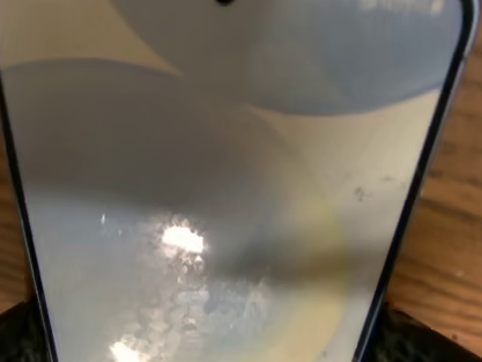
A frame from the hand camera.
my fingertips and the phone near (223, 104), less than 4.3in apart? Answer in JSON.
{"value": true}
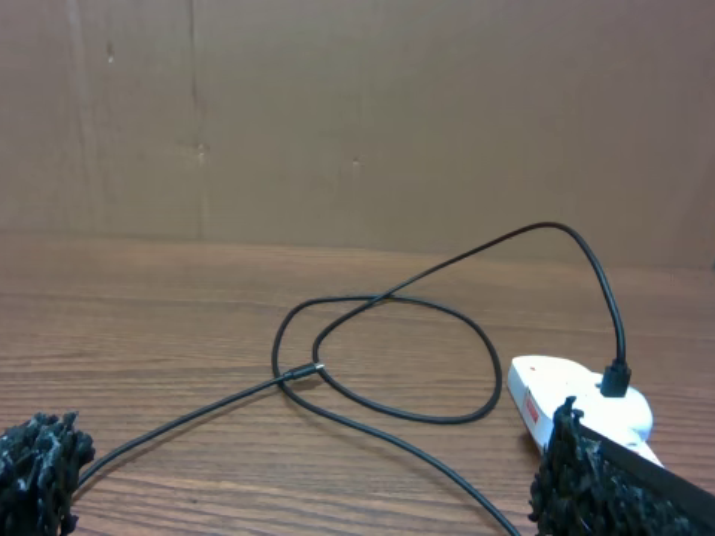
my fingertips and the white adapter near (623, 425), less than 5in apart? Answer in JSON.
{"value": false}
